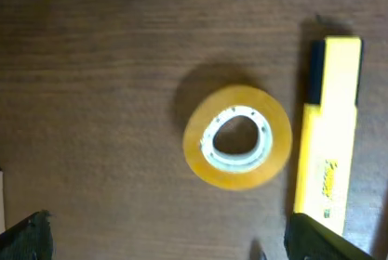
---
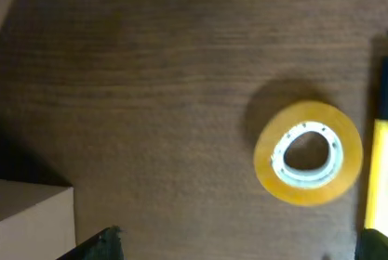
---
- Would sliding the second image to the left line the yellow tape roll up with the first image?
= yes
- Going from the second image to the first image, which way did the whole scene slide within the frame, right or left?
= left
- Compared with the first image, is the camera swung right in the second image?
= no
